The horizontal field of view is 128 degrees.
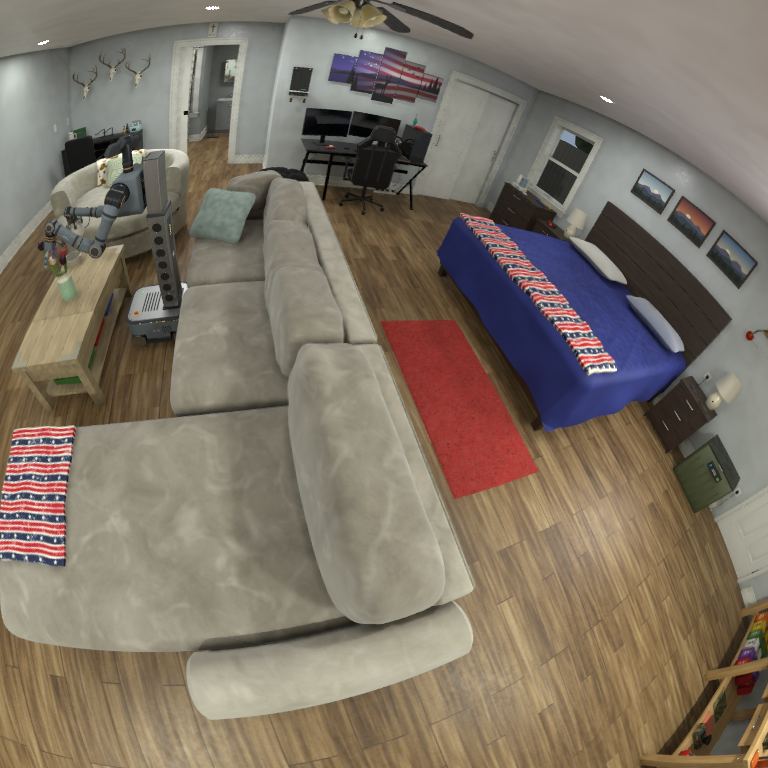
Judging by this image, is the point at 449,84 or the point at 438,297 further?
the point at 449,84

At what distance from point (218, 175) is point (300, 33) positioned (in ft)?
7.86

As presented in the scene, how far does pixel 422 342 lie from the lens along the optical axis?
2688mm

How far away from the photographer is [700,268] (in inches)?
93.36

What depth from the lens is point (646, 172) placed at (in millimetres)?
2642

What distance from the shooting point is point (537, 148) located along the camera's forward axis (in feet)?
13.41

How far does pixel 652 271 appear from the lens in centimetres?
286.3

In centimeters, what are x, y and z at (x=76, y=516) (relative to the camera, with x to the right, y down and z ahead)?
(-119.3, 51.4, 88.6)

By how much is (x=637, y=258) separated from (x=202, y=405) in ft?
14.20

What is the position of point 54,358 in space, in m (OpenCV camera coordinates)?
(-1.800, -0.139, 1.265)

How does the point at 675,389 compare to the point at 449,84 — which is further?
the point at 449,84

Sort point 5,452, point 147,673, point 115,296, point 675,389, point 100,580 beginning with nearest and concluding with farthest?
1. point 100,580
2. point 147,673
3. point 5,452
4. point 115,296
5. point 675,389

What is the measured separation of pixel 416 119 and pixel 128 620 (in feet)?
17.77

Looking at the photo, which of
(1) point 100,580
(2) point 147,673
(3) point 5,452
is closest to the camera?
(1) point 100,580

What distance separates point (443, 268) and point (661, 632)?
12.662ft

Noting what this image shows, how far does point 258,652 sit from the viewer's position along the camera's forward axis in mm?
793

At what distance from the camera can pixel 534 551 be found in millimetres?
1803

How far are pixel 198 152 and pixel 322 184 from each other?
113.18 inches

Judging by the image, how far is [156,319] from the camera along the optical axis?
73.82 inches

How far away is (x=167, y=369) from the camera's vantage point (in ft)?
6.42

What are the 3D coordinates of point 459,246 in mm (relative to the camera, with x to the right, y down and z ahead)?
(684, -1246, 2901)

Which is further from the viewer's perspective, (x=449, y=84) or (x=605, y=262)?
(x=449, y=84)

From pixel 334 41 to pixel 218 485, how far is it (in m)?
4.80
